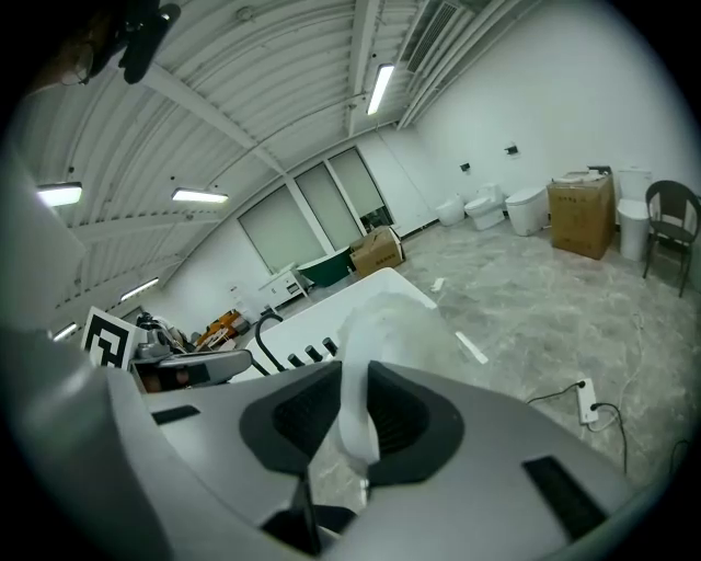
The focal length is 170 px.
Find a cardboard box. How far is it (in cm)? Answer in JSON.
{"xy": [378, 250], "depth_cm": 259.2}
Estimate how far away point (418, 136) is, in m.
3.110
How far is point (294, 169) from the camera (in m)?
3.424
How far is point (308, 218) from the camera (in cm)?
382.8
